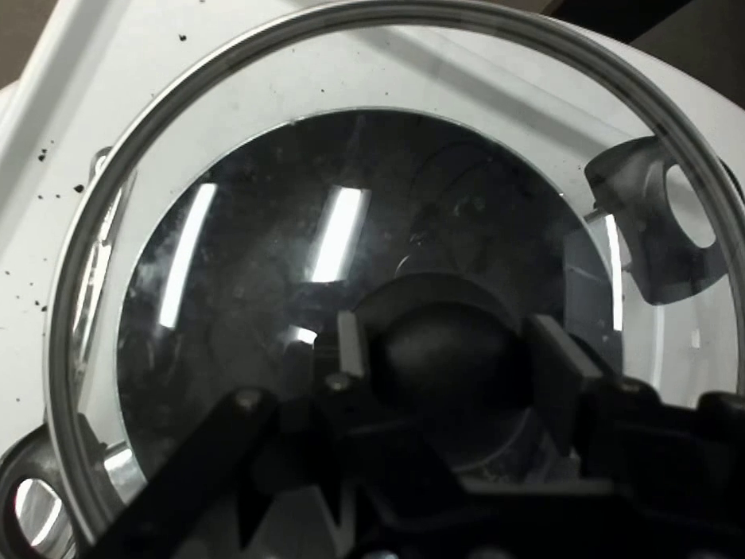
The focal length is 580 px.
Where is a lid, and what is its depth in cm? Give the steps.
Position in the image: (409, 153)
Edge pixels: (54, 293), (743, 198)
Span in the image = √((743 - 54)² + (293 - 198)²) = 696 px
Physical span ≈ 25.3 cm
Depth = focal length · physical span / span in the image = 580 · 25.3 / 696 = 21.1 cm
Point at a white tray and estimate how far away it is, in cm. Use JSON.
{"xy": [113, 52], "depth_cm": 38.2}
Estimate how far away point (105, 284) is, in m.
0.22
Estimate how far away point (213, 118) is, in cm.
22.7
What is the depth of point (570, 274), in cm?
22.4
